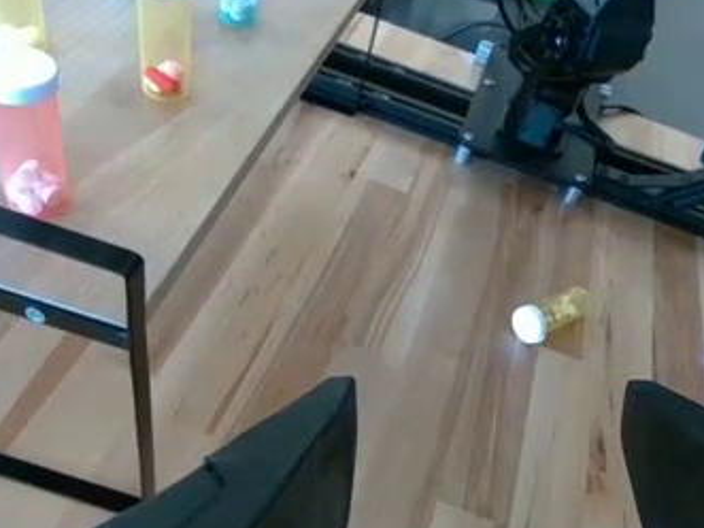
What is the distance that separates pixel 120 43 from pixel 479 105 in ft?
1.167

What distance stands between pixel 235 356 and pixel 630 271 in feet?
1.088

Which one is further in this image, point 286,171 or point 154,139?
point 286,171

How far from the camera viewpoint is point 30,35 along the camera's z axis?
14.07 inches

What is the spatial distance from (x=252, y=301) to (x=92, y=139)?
170 mm

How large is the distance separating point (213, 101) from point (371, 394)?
19.4cm

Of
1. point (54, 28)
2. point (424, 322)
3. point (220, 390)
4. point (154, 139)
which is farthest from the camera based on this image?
point (424, 322)

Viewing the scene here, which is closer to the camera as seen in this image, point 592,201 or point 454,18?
point 592,201

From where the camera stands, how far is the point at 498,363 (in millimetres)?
463

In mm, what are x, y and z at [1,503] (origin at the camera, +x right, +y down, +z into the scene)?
(-169, 117, 353)

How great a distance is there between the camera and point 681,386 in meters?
0.475

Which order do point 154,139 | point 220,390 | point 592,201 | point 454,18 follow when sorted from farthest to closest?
point 454,18
point 592,201
point 220,390
point 154,139

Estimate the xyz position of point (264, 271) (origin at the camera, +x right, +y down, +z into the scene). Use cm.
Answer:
(-5.9, 0.6, 48.8)

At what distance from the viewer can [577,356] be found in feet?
1.573

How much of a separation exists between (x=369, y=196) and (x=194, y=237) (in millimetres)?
282

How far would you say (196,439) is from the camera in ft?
1.284

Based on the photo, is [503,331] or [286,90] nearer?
[286,90]

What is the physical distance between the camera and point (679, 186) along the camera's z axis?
23.60 inches

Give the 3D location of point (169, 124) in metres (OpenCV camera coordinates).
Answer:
(-0.085, -0.066, 0.342)

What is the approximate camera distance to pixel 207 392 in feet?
1.355

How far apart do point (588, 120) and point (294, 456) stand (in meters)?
0.595

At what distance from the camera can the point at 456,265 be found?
52.5 cm

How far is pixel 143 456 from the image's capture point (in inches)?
12.39
